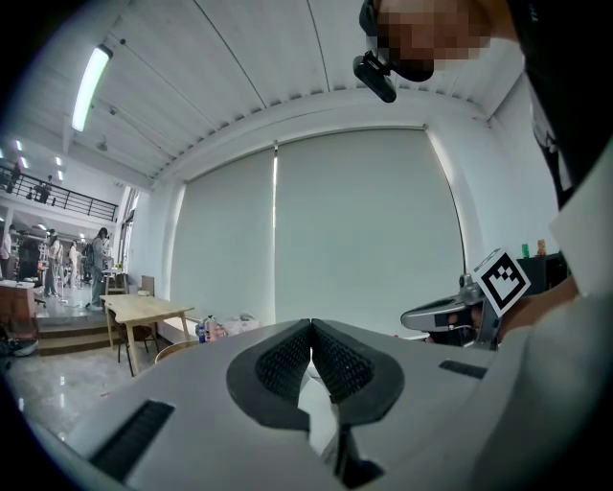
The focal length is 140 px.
Input: How much distance separates the camera from point (392, 246)? [m]
Output: Approximately 1.06 m.
Input: For this image, determine the depth of point (253, 120). [m]
Output: Approximately 1.26 m.
Input: How far back from the lens is point (226, 241)? [m]
Output: Approximately 1.47 m.
Input: please estimate depth for point (342, 156)
[m]
Output: Approximately 1.25 m.
Input: How far is it from point (392, 246) over to point (337, 172)? [m]
Output: Approximately 0.82 m.
